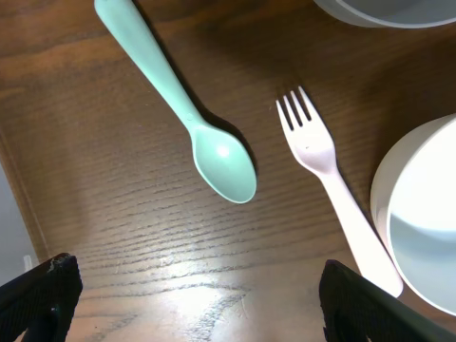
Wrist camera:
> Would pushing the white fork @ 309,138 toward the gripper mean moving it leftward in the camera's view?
Yes.
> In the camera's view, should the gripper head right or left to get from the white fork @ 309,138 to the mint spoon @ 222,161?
Left.
